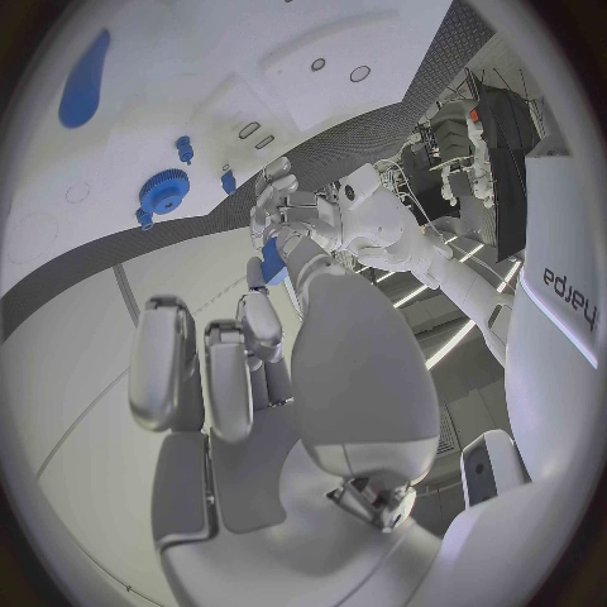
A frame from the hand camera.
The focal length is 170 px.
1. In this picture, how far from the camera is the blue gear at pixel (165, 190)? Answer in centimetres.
Somewhere near 13.9 cm.
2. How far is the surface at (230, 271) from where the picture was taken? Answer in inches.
Roughly 48.5 in.
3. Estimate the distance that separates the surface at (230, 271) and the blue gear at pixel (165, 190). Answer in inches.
Close to 45.6 in.
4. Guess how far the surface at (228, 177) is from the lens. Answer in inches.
8.3 in or so.
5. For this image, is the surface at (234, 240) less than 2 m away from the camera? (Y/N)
Y.
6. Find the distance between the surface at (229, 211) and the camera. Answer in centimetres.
It's 39.1 cm away.
